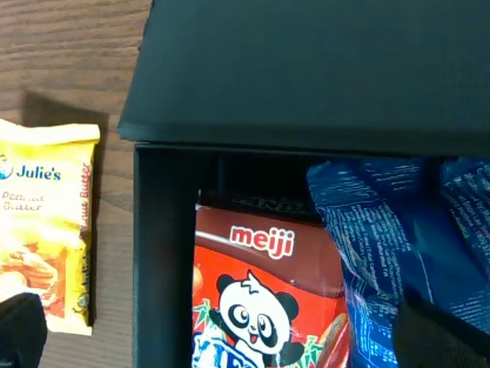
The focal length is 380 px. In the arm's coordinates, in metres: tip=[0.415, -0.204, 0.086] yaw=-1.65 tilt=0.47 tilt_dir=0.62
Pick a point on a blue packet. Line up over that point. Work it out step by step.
Blue packet: pixel (418, 214)
Going straight down, the gripper lands at: (245, 272)
Error right in the picture ≈ 0.048 m
Error up in the picture ≈ 0.026 m
Picture right, in the arm's axes = (cos(yaw), sin(yaw)) = (cos(-1.65), sin(-1.65)) = (-0.079, -0.997)
Picture up, in the arm's axes = (-sin(yaw), cos(yaw)) = (0.997, -0.079)
Move = error right * picture right + error up * picture up = 0.048 * (-0.079, -0.997) + 0.026 * (0.997, -0.079) = (0.022, -0.050) m
New position = tip + move = (0.415, -0.204) + (0.022, -0.050) = (0.437, -0.254) m
Length of the move = sqrt(0.022^2 + (-0.050)^2) = 0.055 m
Lined up to begin with (within 0.02 m)? 0.055 >= 0.02, so no
